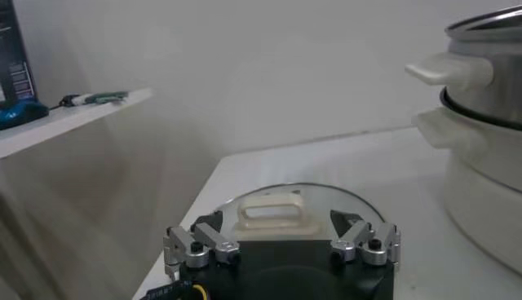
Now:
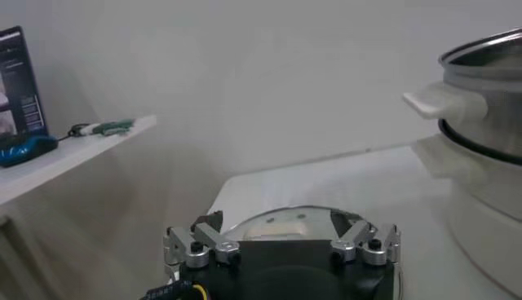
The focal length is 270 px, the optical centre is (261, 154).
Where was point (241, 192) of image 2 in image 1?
[237, 170]
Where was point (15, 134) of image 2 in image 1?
[3, 101]
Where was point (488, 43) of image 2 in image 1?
[496, 17]
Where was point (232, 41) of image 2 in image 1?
[232, 13]
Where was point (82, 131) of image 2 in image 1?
[74, 100]
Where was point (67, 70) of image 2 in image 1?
[58, 39]
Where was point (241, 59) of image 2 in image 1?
[240, 33]
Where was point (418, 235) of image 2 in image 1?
[412, 211]
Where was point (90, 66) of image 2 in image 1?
[83, 35]
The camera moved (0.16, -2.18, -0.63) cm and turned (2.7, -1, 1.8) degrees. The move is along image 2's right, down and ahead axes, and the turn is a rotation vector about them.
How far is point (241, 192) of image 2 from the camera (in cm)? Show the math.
Same point in image 1: (237, 170)
Lens distortion: small
Corrected for the turn = (237, 170) rotated by (-2.7, 1, -1.8) degrees = (242, 183)
Disparity in y = 183 - 192 = -9 px, too small to triangulate
Depth ~ 61.3 cm
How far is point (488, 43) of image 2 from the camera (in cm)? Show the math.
Same point in image 1: (496, 17)
Lens distortion: small
Corrected for the turn = (496, 17) rotated by (-2.7, 1, -1.8) degrees = (495, 23)
Disparity in y = 23 - 43 = -20 px
Pixels from centre = 23 - 154 = -131 px
Depth = (focal length * move down - pixels from centre * move ahead) / disparity = (270 * (-2.18) - (-131) * (-0.63)) / (-20) = (-588.6 - 82.53) / (-20) = -671.13 / (-20) = 33.6 cm
